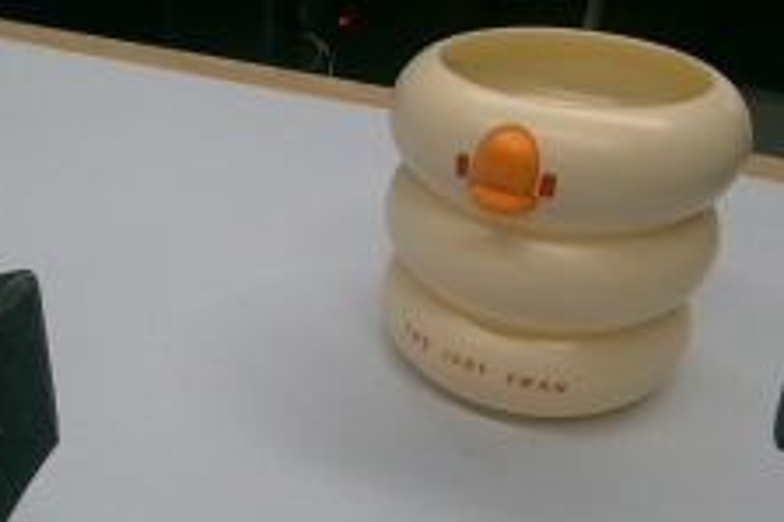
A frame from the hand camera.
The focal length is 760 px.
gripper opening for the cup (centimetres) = 10
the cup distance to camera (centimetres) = 19
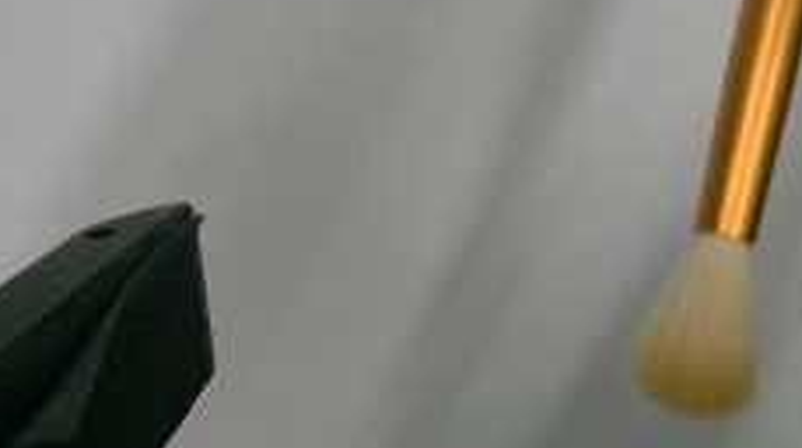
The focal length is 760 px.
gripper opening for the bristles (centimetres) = 2
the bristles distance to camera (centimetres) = 15
